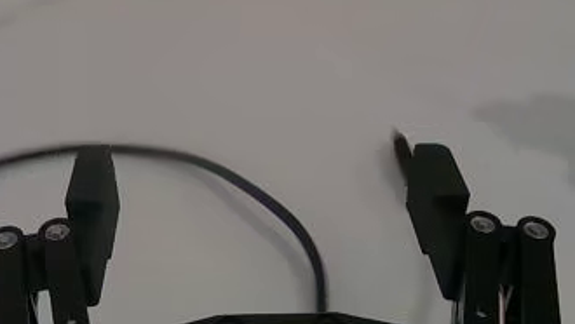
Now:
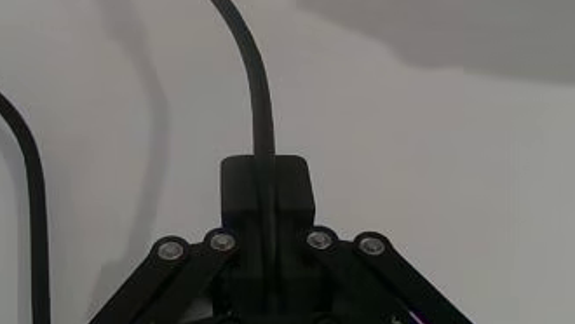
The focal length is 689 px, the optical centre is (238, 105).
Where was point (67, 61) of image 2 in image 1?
[352, 206]
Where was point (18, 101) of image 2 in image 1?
[310, 232]
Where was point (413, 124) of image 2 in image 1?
out of view
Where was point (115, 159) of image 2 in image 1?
[387, 293]
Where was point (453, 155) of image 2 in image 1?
out of view
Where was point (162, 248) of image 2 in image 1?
out of view
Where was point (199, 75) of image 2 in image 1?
hidden
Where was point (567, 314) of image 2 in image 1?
out of view
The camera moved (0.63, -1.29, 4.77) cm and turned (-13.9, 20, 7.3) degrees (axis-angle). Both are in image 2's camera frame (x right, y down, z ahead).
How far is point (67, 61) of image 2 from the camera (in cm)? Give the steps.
In image 1: (352, 206)
Lens distortion: small
With the camera's turn undone = (352, 206) rotated by (13.9, -20, -7.3) degrees = (110, 37)
Shift in x = 110 - 67 = 43 px
Pixels from centre = 110 - 238 = -128 px
Depth = (focal length × move right - pixels from centre × move ahead) / shift = (689 × 0.63 - (-128) × 4.77) / 43 = (434.07 - (-610.56)) / 43 = 1044.63 / 43 = 24.3 cm
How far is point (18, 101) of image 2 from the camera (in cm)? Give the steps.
In image 1: (310, 232)
Lens distortion: small
With the camera's turn undone = (310, 232) rotated by (13.9, -20, -7.3) degrees = (71, 69)
Shift in x = 71 - 18 = 53 px
Pixels from centre = 71 - 238 = -167 px
Depth = (focal length × move right - pixels from centre × move ahead) / shift = (689 × 0.63 - (-167) × 4.77) / 53 = (434.07 - (-796.59)) / 53 = 1230.66 / 53 = 23.2 cm
